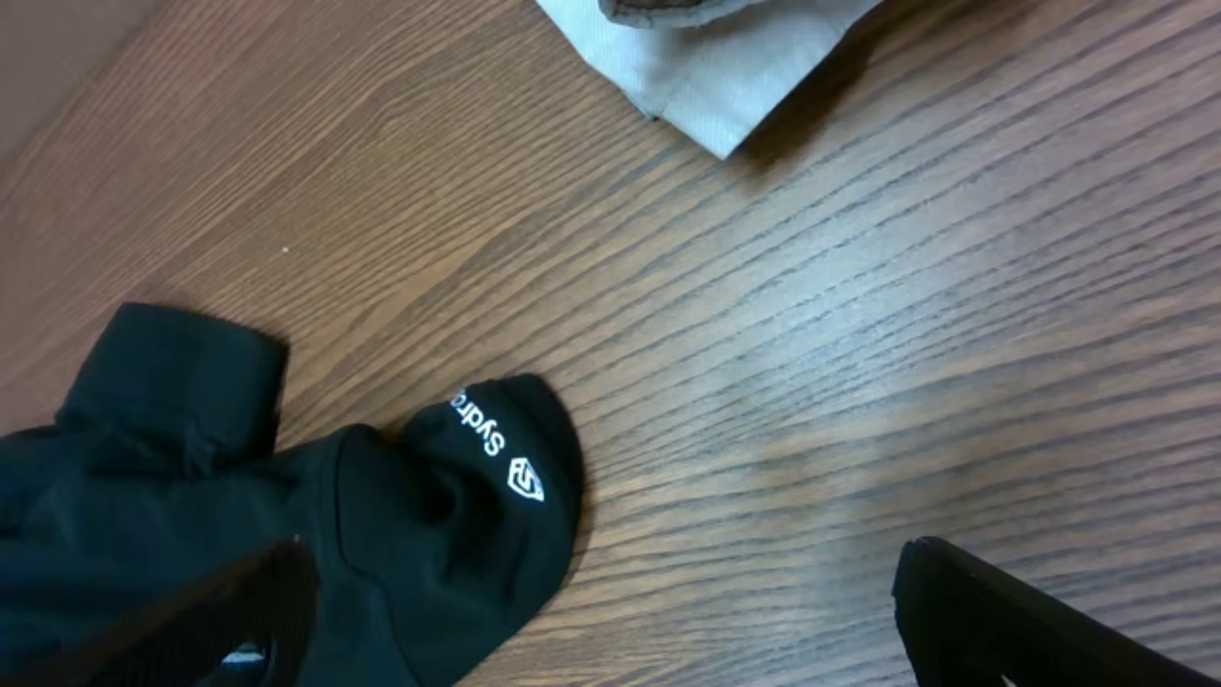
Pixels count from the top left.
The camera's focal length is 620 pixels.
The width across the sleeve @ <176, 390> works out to 0.088 metres.
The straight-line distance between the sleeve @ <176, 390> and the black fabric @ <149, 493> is 0.057 metres.
